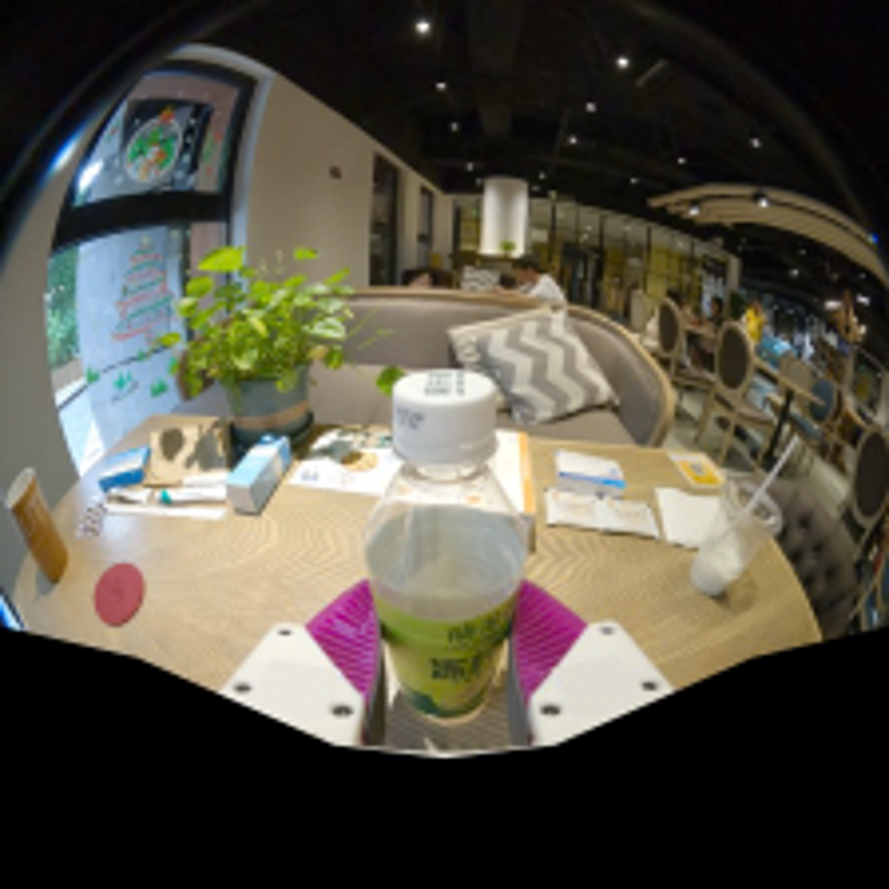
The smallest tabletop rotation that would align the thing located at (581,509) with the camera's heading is 80°.
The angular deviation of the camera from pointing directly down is 59°.
